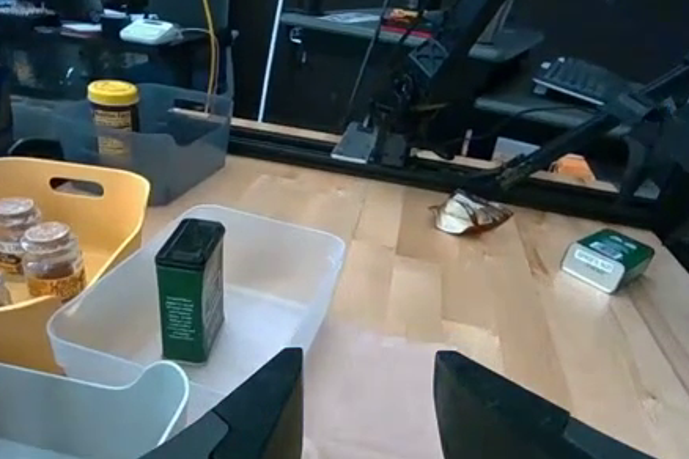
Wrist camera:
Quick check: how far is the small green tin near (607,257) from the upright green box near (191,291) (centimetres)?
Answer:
41.7
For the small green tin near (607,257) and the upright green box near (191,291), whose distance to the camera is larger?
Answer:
small green tin
